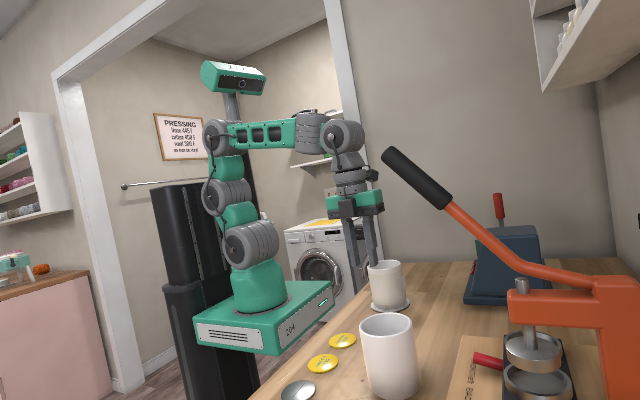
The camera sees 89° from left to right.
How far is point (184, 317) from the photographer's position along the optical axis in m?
0.90

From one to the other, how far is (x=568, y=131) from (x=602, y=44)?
50.6cm

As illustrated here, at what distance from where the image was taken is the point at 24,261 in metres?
2.15

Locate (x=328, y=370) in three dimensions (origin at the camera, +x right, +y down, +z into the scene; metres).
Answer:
(0.015, 0.293, 0.559)

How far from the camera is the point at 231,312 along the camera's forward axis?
0.88 meters

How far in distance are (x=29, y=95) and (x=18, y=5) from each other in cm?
59.0

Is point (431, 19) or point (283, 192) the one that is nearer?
point (431, 19)

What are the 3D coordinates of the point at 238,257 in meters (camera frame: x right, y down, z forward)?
(-0.210, 0.148, 0.837)

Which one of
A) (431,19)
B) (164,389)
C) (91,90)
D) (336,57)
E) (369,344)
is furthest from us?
(91,90)

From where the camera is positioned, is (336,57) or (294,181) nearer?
(336,57)

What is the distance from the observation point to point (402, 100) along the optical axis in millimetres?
1077

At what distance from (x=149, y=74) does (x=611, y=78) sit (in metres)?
3.11

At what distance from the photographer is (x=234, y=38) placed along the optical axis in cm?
316.8

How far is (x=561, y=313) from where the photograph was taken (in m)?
0.36

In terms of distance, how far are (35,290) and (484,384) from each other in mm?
2597

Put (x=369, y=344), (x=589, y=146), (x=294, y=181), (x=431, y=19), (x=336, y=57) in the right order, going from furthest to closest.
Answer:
(x=294, y=181), (x=336, y=57), (x=431, y=19), (x=589, y=146), (x=369, y=344)

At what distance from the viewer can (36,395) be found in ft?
6.54

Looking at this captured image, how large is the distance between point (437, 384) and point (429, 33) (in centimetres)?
96.3

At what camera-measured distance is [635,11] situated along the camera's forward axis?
1.122 ft

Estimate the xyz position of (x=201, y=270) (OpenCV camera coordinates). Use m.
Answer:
(-0.344, 0.205, 0.945)

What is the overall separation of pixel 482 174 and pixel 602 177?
282mm

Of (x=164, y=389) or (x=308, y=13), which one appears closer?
(x=164, y=389)

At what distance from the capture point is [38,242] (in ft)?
8.83
